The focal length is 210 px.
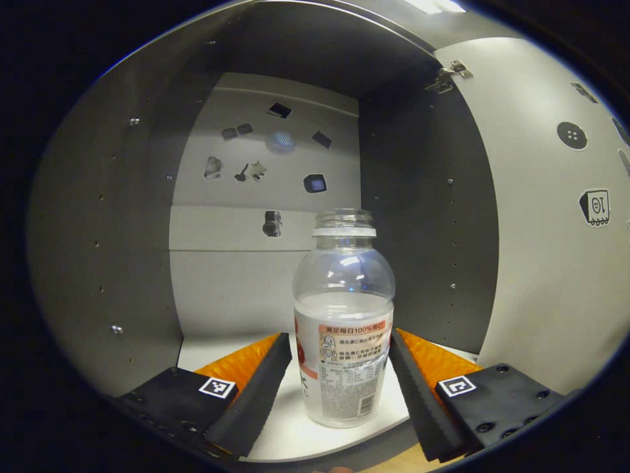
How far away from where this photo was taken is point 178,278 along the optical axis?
0.895 feet

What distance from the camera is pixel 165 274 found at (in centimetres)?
24.2

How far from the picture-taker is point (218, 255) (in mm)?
303

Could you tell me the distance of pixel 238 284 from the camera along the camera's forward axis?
0.313m

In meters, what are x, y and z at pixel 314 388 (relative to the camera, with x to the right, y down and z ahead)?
(-0.004, 0.113, 0.104)

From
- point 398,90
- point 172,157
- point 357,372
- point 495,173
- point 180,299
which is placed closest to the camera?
point 357,372

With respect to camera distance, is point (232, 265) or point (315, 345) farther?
point (232, 265)

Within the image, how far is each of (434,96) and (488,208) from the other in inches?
9.66

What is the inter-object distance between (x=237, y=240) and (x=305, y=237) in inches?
4.57

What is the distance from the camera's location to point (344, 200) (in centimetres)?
40.5

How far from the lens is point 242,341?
0.985 ft

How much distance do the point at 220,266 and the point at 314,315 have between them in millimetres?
247

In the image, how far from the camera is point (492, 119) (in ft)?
0.499

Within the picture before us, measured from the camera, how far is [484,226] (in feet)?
0.629

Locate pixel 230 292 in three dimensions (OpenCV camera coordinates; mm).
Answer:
(-139, 101, 307)

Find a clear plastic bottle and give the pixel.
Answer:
[342,315]

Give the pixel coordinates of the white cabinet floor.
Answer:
(287, 433)

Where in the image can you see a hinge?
[447, 75]

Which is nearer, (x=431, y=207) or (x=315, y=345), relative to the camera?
(x=315, y=345)

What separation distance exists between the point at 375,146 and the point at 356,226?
0.358 m
